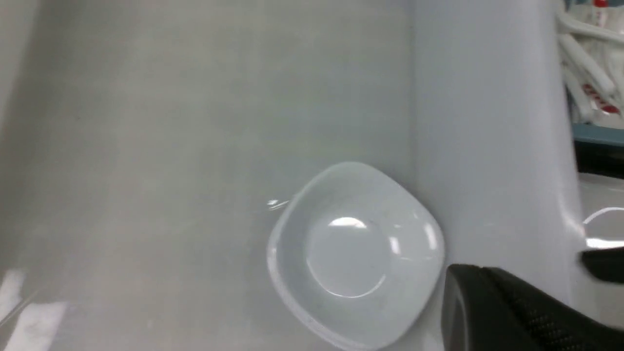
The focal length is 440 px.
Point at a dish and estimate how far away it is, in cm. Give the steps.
Pixel: (356, 246)
Edge pixels: (287, 206), (422, 308)
Apparent span = √((422 − 287)² + (308 − 206)²) = 169 px
Physical span ≈ 13.2 cm
Depth = focal length × physical span ÷ apparent span = 440 × 13.2 ÷ 169 = 34.4 cm
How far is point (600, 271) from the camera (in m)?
0.243
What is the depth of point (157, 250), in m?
0.326
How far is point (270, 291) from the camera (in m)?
0.338
